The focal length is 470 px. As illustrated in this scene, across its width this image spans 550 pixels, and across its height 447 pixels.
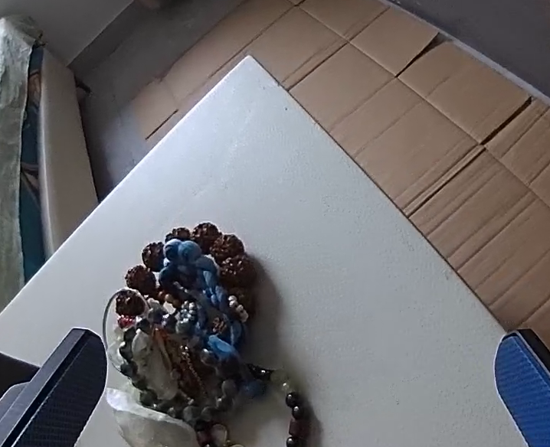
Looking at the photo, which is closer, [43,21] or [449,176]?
[449,176]

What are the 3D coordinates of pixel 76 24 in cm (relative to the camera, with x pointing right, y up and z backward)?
(-76.6, 74.3, -157.0)

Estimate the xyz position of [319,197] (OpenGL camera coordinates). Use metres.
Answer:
(0.024, 0.014, -0.260)

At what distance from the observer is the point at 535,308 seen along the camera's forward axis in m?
0.553

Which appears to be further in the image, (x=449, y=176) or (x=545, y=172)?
(x=449, y=176)

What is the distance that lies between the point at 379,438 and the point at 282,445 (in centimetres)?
5.1

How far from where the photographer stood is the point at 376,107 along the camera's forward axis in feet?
2.809

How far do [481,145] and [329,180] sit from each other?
54.3 centimetres

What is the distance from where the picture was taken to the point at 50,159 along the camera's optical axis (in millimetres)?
969

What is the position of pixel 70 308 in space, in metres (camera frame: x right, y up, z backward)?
(-0.164, -0.069, -0.351)

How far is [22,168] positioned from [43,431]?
94.8 cm

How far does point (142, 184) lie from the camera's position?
0.364 metres

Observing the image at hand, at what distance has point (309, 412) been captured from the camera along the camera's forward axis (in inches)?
8.26

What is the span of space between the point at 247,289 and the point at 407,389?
103 mm

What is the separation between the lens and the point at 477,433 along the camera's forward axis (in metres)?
0.162

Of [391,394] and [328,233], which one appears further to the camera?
[328,233]

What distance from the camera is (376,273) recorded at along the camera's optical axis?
0.220 m

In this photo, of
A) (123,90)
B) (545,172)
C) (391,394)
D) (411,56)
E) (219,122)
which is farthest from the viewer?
(123,90)

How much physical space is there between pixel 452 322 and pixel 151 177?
256mm

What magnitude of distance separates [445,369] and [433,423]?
0.024m

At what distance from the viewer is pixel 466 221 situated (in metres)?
0.663

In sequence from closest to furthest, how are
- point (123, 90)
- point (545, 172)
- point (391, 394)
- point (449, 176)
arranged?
point (391, 394)
point (545, 172)
point (449, 176)
point (123, 90)

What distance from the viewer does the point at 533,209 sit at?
0.611 m
